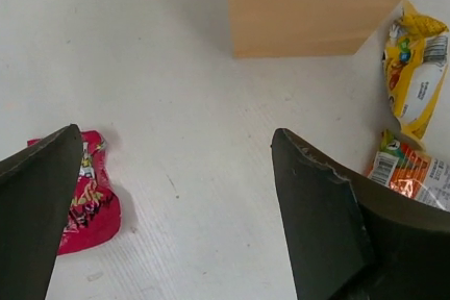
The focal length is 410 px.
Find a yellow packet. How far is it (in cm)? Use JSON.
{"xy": [416, 47], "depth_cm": 34.3}
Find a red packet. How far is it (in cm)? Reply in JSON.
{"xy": [94, 216], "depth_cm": 35.2}
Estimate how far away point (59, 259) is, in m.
0.359
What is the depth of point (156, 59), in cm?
38.9
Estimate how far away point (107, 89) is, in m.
0.388
